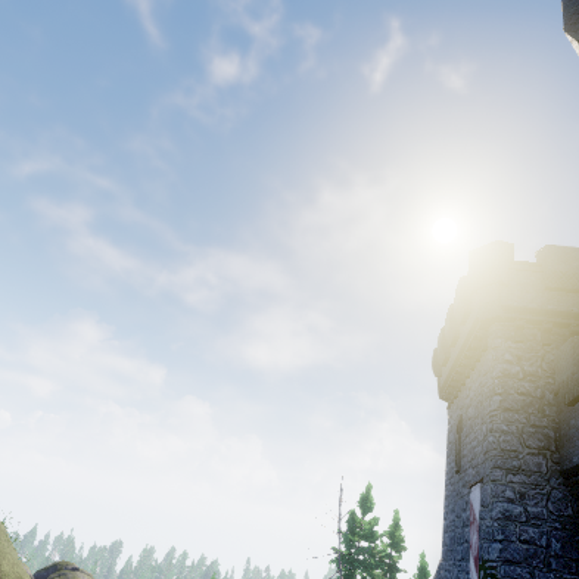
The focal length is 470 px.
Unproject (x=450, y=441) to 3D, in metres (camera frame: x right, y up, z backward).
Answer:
(8.57, -8.12, -23.51)

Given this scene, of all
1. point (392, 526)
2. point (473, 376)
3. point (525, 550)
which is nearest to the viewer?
point (525, 550)

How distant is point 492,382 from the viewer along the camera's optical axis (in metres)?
16.6

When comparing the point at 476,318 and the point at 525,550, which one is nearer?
the point at 525,550

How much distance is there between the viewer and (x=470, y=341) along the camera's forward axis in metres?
19.5

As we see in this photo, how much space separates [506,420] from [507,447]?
94 cm

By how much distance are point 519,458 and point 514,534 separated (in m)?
2.43

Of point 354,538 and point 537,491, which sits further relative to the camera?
point 354,538

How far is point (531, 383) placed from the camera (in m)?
16.2

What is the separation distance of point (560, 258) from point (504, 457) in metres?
7.98

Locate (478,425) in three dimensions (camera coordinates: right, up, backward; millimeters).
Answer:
(7583, -5482, -17723)

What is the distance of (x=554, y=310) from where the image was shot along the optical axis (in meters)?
17.0

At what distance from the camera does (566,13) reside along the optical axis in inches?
421

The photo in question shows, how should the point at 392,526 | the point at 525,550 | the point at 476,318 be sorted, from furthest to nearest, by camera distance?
the point at 392,526, the point at 476,318, the point at 525,550

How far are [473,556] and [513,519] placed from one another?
8.34ft

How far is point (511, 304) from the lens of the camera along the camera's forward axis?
56.9 feet

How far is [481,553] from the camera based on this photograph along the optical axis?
14.7m

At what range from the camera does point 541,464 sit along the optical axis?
14672mm

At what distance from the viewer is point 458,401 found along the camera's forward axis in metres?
22.5

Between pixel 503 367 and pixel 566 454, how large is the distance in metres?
3.64

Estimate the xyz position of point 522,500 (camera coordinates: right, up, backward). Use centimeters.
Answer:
(768, -696, -1419)

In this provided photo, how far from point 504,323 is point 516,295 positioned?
116 cm
